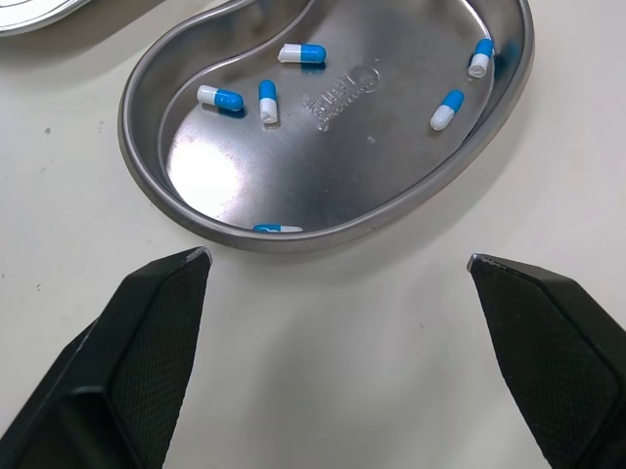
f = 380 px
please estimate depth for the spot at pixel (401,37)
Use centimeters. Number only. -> 17.6
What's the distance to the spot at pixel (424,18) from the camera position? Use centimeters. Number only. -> 17.9
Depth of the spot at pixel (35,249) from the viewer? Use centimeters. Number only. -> 15.0
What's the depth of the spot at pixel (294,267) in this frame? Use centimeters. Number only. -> 14.4
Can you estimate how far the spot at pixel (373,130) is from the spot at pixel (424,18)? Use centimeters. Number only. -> 6.7
